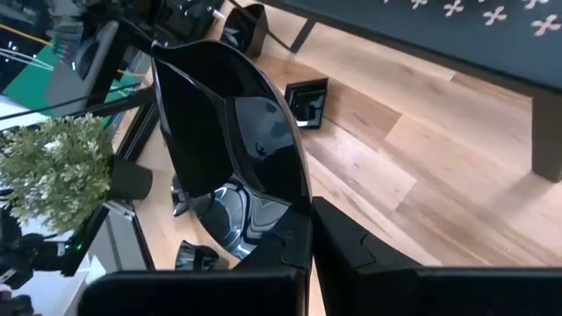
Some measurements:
Estimate how far from the lens point (96, 48) is.
A: 85.4 inches B: 53.4 inches C: 33.3 inches D: 136.8 inches
=> C
Point (261, 141) is how far from the camera?
A: 7.1 inches B: 3.1 inches C: 4.7 inches
=> C
Depth check: which is nearer the camera, point (524, 37) or point (88, 15)?
A: point (88, 15) B: point (524, 37)
=> B
